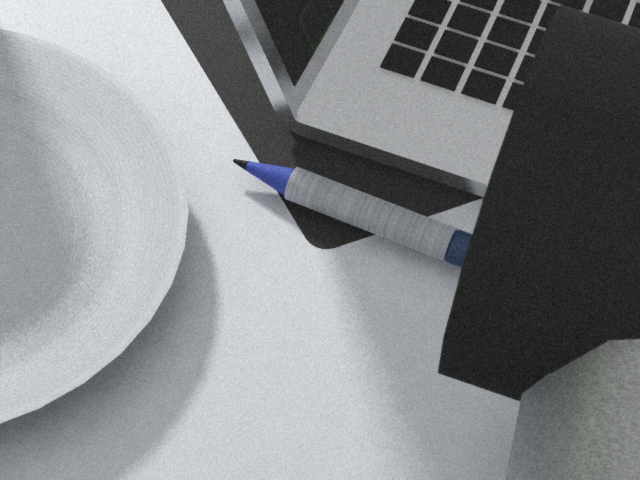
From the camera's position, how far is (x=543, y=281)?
0.30 m

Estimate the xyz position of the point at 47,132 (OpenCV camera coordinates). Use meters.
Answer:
(-0.115, -0.045, 0.667)

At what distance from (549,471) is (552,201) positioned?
0.05 m

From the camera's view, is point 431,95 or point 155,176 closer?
point 155,176

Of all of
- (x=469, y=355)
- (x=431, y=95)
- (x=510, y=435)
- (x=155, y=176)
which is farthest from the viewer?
(x=431, y=95)

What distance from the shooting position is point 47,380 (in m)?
0.58

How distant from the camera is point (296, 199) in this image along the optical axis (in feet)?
2.14

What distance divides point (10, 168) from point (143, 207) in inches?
2.50

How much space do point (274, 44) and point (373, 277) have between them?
0.11m

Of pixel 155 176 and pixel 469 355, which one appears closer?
pixel 469 355

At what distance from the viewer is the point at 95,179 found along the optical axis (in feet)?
2.13

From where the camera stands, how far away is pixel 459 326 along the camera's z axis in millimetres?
308

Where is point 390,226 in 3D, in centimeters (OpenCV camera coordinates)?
(2.9, -0.5, 64.2)

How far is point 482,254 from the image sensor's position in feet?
0.98

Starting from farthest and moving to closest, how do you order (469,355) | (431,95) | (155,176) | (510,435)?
(431,95), (155,176), (510,435), (469,355)

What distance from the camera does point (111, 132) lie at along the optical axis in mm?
661

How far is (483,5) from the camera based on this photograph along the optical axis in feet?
2.39

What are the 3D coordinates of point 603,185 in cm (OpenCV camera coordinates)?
(5.3, -1.0, 29.3)

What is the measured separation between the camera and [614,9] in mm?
734

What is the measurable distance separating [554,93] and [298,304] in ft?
1.11

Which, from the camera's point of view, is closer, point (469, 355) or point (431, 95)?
point (469, 355)

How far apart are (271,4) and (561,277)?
15.08 inches
